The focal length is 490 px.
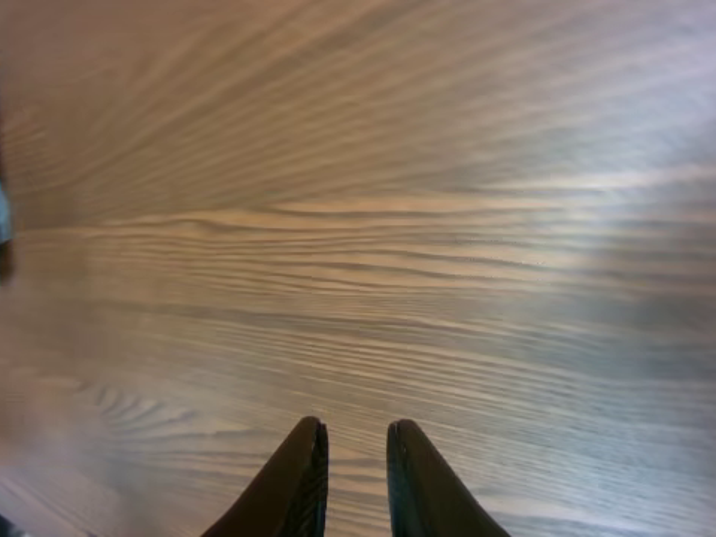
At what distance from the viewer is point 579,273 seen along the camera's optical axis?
0.721 ft

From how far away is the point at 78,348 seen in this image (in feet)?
1.62

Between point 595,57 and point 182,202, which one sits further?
point 182,202

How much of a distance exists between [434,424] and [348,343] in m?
0.07

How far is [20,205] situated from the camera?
1.684 feet

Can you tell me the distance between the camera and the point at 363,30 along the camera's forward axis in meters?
0.26

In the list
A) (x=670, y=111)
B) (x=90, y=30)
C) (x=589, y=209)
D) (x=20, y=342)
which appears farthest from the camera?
(x=20, y=342)

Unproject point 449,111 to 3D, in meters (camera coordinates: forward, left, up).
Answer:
(0.240, -0.046, 0.078)

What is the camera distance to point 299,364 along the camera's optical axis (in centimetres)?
32.6

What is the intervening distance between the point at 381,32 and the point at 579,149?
119mm

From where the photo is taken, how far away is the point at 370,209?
275mm

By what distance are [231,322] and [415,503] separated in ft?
1.01

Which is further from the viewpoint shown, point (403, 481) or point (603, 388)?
point (603, 388)

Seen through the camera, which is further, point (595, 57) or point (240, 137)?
point (240, 137)

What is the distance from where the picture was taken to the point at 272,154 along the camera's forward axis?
0.31 metres

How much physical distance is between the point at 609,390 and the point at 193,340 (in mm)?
296

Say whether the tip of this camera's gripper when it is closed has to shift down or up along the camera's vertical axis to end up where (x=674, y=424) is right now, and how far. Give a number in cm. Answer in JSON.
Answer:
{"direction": "down", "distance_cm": 3.3}

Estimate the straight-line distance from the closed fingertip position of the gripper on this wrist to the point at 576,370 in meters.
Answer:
0.17

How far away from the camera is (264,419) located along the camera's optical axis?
1.163 ft

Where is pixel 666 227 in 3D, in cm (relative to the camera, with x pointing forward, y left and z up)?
(19.9, -12.7, 1.7)

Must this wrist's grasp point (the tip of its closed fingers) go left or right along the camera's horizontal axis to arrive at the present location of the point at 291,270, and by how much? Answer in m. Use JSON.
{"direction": "left", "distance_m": 0.042}

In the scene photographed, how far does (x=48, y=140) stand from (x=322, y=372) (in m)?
0.36

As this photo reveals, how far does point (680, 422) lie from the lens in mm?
207

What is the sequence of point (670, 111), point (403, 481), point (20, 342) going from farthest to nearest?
1. point (20, 342)
2. point (670, 111)
3. point (403, 481)

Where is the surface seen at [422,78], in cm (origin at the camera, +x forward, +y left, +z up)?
(24.4, -3.3, 9.6)

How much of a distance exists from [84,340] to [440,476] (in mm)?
509

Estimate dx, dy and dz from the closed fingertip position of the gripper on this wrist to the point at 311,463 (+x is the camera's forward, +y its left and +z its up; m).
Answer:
(-0.019, 0.007, 0.004)
